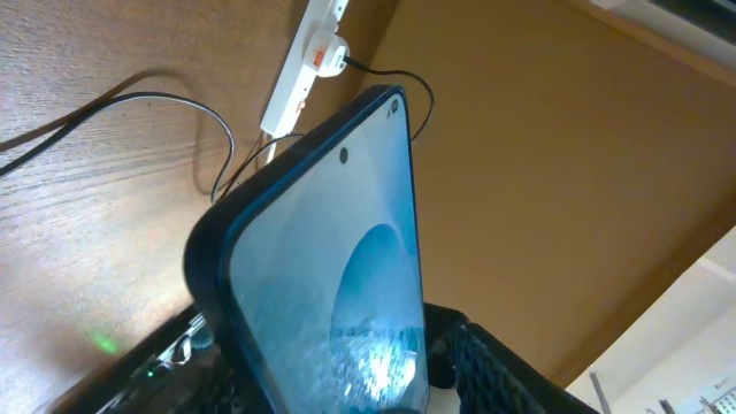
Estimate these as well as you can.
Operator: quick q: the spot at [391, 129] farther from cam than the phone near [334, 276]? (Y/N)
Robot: Y
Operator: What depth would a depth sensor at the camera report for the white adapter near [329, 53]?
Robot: 431 millimeters
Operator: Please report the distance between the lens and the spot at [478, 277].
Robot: 878 millimeters
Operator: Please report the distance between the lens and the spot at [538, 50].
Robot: 724 millimeters
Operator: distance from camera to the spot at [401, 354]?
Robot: 150 millimeters
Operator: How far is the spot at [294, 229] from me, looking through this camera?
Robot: 77 millimeters
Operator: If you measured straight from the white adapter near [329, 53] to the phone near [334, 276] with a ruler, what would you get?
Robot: 391 millimeters
